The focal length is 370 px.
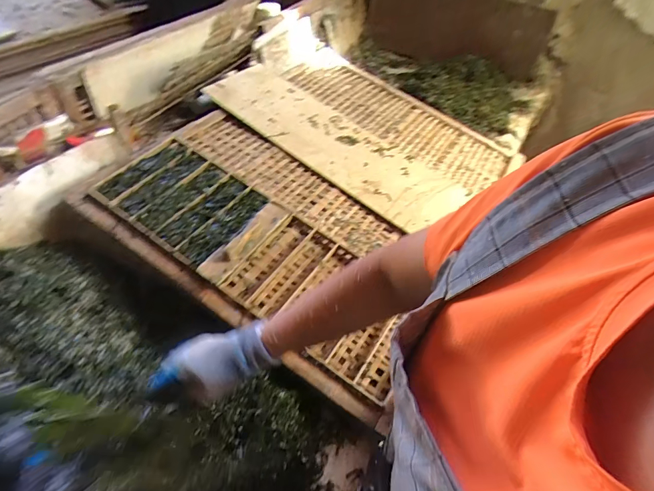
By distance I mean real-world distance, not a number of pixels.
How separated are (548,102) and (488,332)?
1683 millimetres

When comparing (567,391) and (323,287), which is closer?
(567,391)

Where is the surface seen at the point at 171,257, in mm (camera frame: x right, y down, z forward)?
(-298, 24, 713)

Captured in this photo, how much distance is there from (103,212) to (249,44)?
70.4 cm

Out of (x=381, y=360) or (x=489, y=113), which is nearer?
(x=381, y=360)

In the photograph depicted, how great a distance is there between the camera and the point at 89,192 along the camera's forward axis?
76.3 cm

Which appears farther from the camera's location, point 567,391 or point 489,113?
point 489,113

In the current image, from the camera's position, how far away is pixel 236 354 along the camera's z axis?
454mm

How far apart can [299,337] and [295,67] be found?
3.526 feet

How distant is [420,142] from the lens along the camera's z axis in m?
1.11

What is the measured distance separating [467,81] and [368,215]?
921mm

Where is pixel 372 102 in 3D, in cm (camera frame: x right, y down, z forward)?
(14.6, -46.2, 120.3)

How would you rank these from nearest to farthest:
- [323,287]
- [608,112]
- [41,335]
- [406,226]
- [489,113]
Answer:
[323,287], [41,335], [406,226], [489,113], [608,112]

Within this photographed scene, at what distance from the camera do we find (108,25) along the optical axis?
1.61 m

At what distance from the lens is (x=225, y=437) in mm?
556

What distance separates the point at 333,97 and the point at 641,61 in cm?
129.1

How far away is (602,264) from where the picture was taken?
0.19 meters

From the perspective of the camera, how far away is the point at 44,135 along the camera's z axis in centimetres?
77.0

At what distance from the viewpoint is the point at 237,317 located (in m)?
0.66

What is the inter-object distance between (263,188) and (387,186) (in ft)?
1.01

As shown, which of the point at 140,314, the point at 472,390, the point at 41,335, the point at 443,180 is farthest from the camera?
the point at 443,180

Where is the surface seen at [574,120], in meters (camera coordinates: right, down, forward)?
(1.063, -0.535, 1.597)

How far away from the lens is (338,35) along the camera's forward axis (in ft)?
5.70
